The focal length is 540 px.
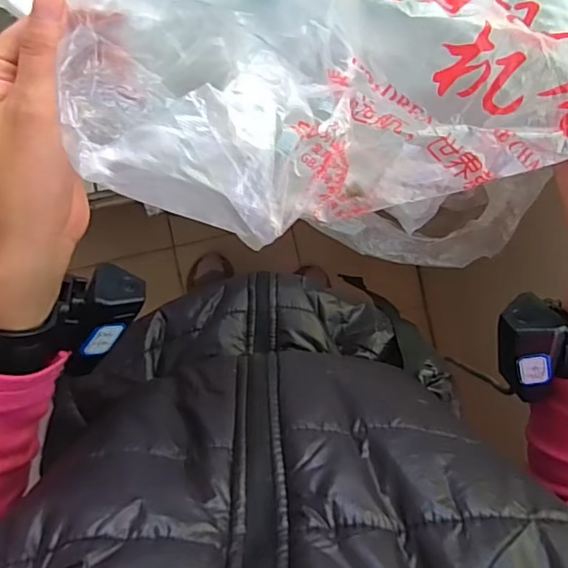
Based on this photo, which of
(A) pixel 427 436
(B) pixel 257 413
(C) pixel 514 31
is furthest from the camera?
(B) pixel 257 413

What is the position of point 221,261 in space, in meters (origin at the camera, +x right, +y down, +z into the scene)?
(-0.153, -0.067, 1.383)

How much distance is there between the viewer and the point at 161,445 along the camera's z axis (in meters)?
0.269

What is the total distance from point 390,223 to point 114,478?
1.461ft

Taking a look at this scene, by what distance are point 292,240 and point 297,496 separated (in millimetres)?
1134

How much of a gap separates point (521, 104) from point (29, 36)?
22.7cm

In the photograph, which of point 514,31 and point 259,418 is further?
point 259,418

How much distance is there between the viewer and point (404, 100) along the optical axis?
0.232m

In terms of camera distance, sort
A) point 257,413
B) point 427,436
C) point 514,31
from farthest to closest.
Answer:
point 257,413 > point 427,436 > point 514,31

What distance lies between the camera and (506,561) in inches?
7.86

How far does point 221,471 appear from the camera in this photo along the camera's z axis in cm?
25.2

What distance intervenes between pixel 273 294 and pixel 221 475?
8.87 inches

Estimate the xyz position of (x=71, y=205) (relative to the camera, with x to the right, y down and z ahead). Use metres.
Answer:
(-0.106, -0.042, 0.276)

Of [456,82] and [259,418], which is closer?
[456,82]

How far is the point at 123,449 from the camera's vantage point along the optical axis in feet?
0.866

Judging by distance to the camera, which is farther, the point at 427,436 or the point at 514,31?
the point at 427,436

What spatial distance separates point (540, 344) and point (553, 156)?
123mm

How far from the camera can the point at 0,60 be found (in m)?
0.247

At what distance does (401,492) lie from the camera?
0.230 m

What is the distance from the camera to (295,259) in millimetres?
1359

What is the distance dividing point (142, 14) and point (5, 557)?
0.740 feet

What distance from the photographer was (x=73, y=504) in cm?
22.7

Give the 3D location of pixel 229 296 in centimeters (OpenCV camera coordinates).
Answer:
(-4.4, 0.7, 46.5)
